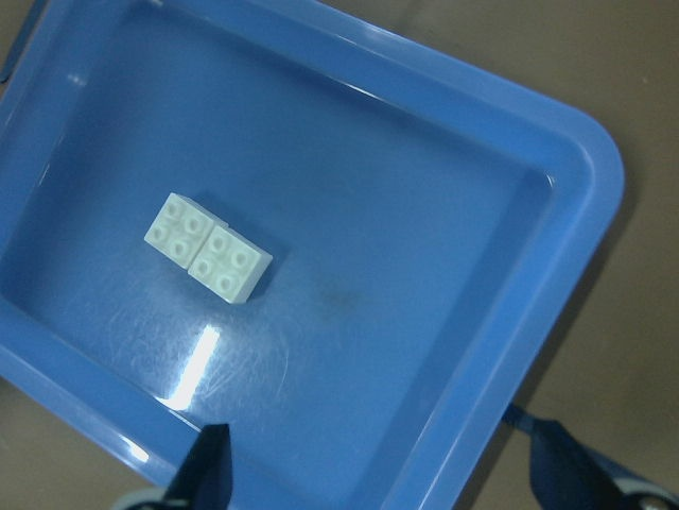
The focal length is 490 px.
Quick one: lateral offset from the jaws to the white block at 229,265? Measure in centimetres. Use a full sentence.
Taken left-right from the claw, the white block at 229,265 is located 7.4 cm left.
For alignment with the tray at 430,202, what lateral step should the arm take? Measure in centimetres. Use a full sentence.
For the fingers to line up with the tray, the hand should shift 3.6 cm right.
How far must the end effector move forward until its tips are level with the tray? Measure in centimetres. Use a full sentence.
Along where the gripper points, the separation between its tips and the tray is 11.9 cm.
How far back from the lens is the white block at 229,265? Measure in centimetres. Use a full sentence.
Measured from the camera, the white block at 229,265 is 27.1 cm away.
